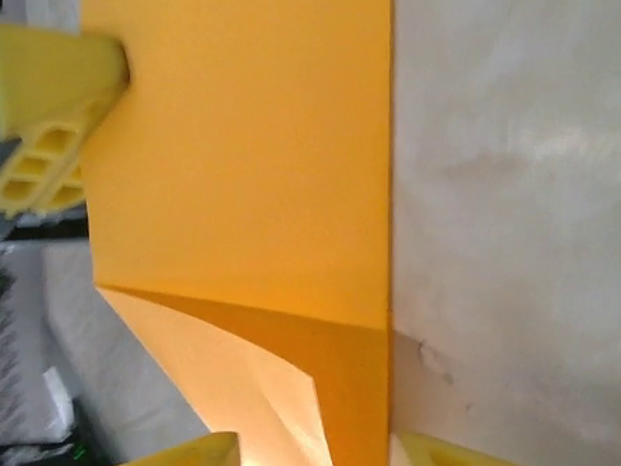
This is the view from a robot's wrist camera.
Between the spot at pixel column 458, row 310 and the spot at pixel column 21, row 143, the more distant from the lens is the spot at pixel column 21, row 143.
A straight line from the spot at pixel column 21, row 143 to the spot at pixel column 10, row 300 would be 0.630 m long.
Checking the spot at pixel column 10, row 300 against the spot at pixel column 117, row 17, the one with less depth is the spot at pixel column 117, row 17.
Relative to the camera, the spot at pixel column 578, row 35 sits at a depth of 0.094 m.
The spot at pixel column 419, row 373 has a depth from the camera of 0.134 m.
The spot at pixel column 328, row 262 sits 0.145 m from the camera.
